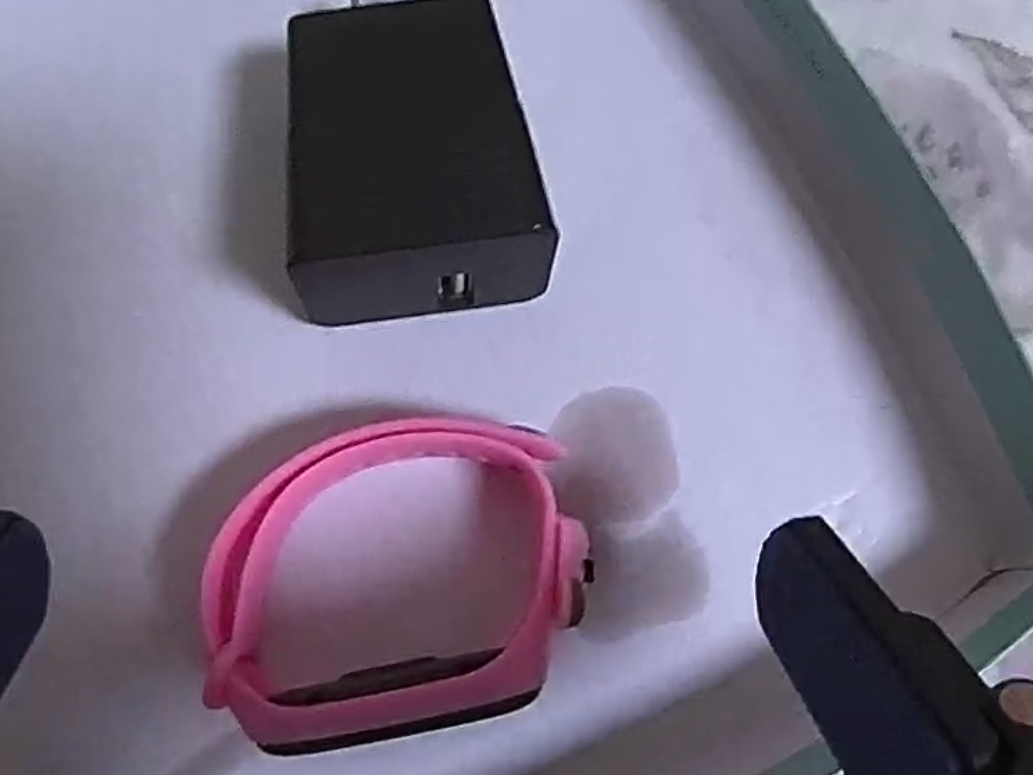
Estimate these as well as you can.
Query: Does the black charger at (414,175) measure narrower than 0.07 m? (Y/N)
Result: Y
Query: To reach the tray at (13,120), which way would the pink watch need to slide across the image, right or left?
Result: left
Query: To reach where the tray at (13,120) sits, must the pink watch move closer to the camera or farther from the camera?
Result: farther
